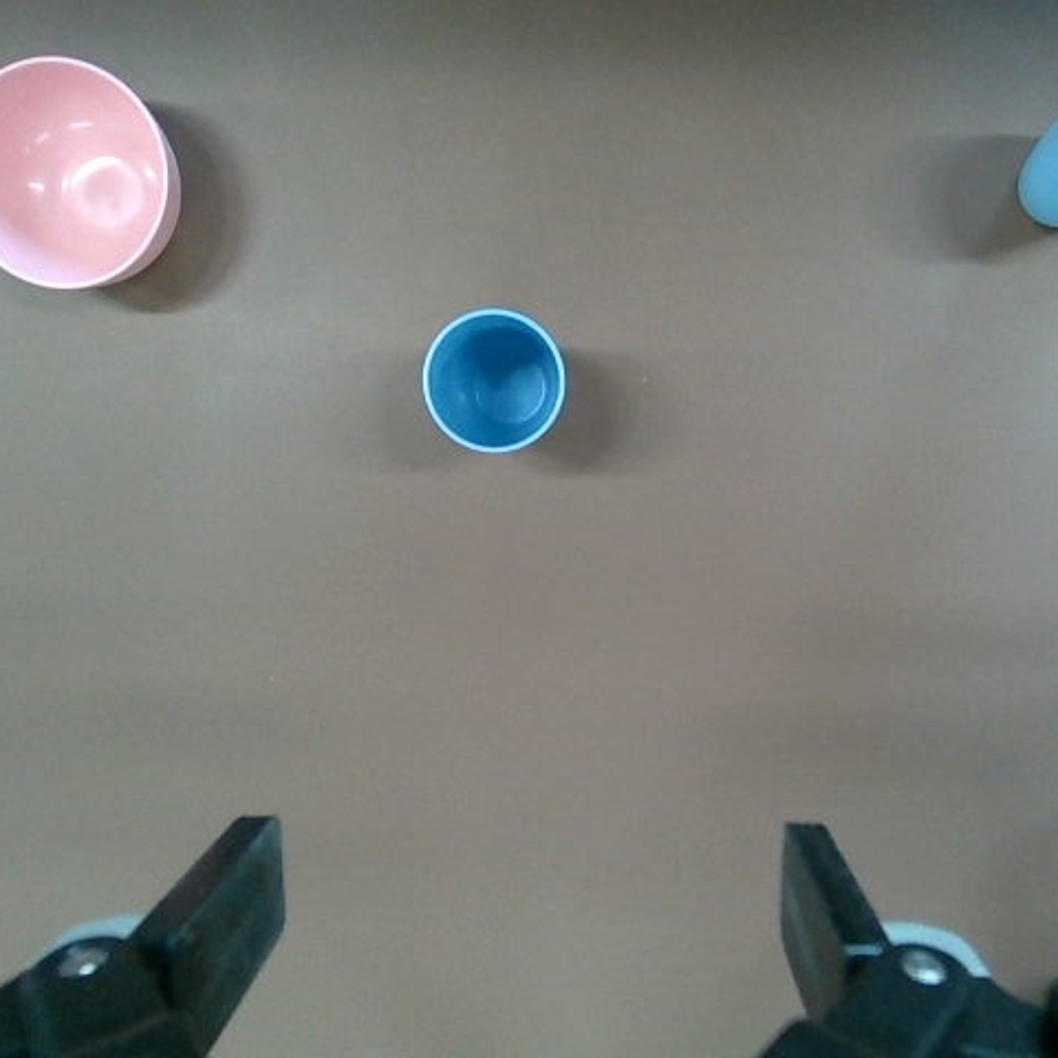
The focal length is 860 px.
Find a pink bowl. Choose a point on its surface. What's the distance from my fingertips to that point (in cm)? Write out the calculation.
Where the fingertips would meet: at (540, 843), depth: about 16.4 cm
Pink bowl: at (65, 175), depth: about 55.4 cm
Ahead = object depth - fingertip depth = 55.4 - 16.4 = 39.0 cm
Right of the fingertips: about -33.8 cm
Down from the fingertips: about -29.4 cm
Straight-line distance = sqrt(ahead^2 + right^2 + down^2) = sqrt(39.0^2 + (-33.8)^2 + (-29.4)^2) = 59.4 cm
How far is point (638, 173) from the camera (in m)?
0.56
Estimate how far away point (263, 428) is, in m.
0.59
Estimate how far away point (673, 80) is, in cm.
55.0
